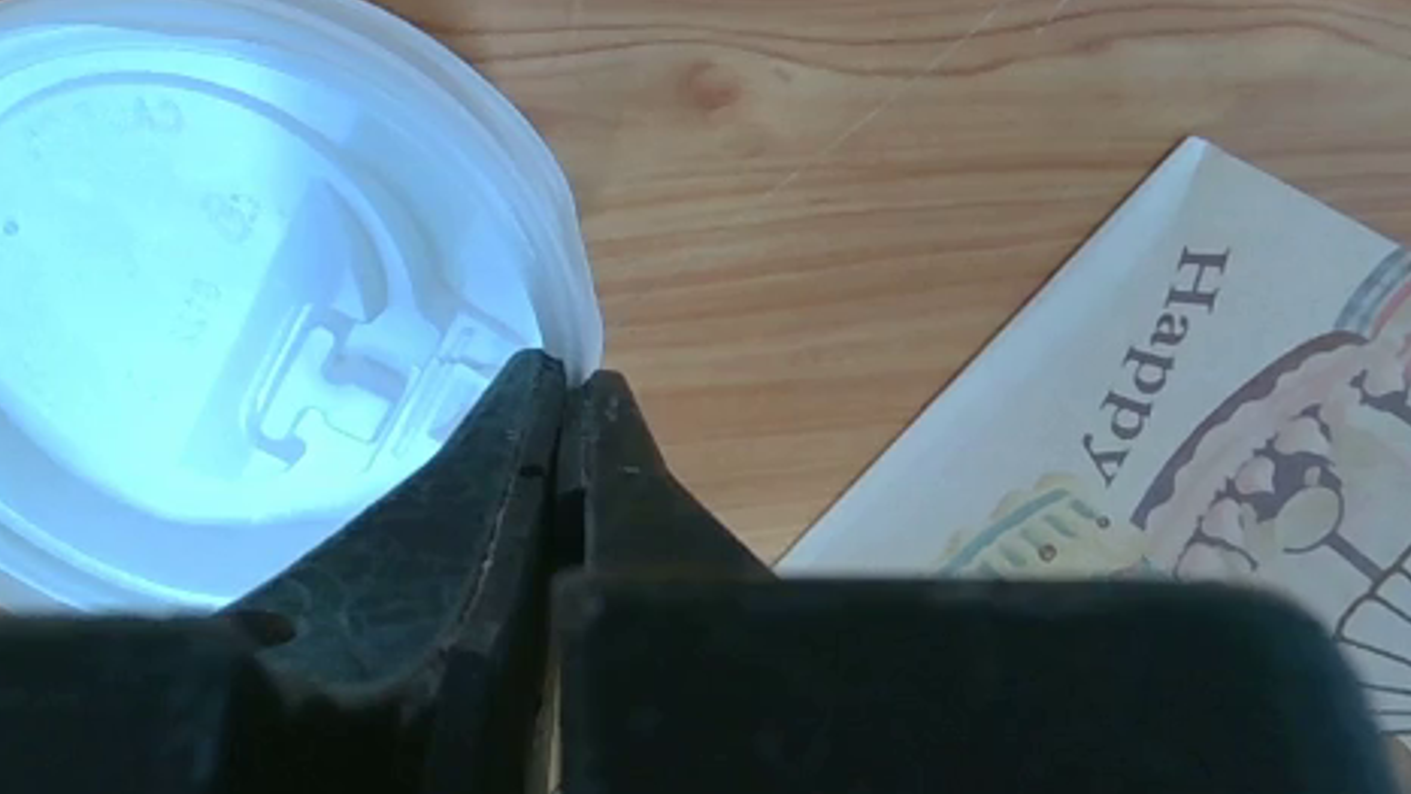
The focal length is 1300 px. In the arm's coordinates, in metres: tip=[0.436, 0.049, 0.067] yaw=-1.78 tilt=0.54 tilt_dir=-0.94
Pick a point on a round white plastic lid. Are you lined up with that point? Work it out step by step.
Round white plastic lid: pixel (180, 250)
Where the gripper would land: (518, 310)
Gap right in the picture ≈ -0.039 m
Gap up in the picture ≈ 0.008 m
Picture right, in the arm's axes = (cos(yaw), sin(yaw)) = (cos(-1.78), sin(-1.78)) = (-0.208, -0.978)
Picture up, in the arm's axes = (-sin(yaw), cos(yaw)) = (0.978, -0.208)
Move = gap right × picture right + gap up × picture up = -0.039 × (-0.208, -0.978) + 0.008 × (0.978, -0.208) = (0.016, 0.036) m
Target = tip + move = (0.436, 0.049) + (0.016, 0.036) = (0.452, 0.085) m
Length of the move = √(0.016² + 0.036²) = 0.039 m
Lined up (within 0.02 m)? 0.039 ≥ 0.02, so no
